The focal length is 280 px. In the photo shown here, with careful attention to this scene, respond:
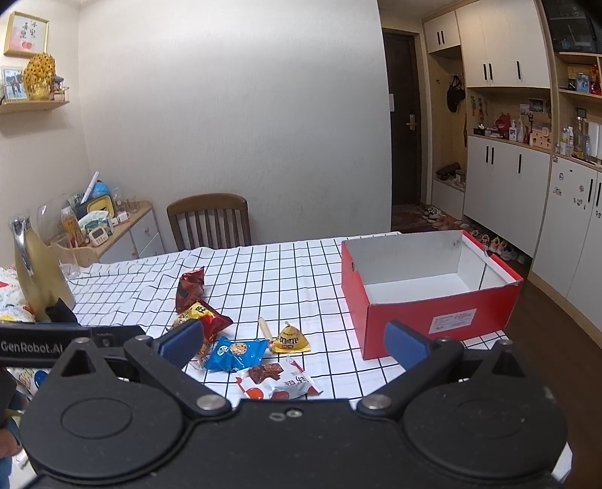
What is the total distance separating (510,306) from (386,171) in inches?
46.10

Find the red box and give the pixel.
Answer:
(429, 293)

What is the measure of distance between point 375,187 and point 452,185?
165.6 cm

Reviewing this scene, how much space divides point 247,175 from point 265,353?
1074 mm

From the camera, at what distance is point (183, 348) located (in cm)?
10.4

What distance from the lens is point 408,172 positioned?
2972mm

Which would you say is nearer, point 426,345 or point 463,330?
point 426,345

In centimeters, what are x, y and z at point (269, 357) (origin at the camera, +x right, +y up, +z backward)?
(-4.2, -16.0, -42.2)

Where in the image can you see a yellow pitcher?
(36, 275)

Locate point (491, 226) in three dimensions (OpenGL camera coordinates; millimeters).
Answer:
(1712, 262, -1999)

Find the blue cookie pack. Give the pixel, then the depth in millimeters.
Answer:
[233, 352], 392 millimeters

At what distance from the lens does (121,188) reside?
126.3 cm

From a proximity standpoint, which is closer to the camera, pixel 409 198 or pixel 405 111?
pixel 405 111

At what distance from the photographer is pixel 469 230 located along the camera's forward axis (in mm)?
2264

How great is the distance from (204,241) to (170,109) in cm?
71.3

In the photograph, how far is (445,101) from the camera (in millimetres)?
2451

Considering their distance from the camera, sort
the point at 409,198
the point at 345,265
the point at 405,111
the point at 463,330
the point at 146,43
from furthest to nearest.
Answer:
the point at 409,198 → the point at 405,111 → the point at 146,43 → the point at 345,265 → the point at 463,330

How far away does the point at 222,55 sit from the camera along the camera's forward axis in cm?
104.5

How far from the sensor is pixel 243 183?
4.418 ft

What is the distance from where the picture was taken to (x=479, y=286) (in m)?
0.471
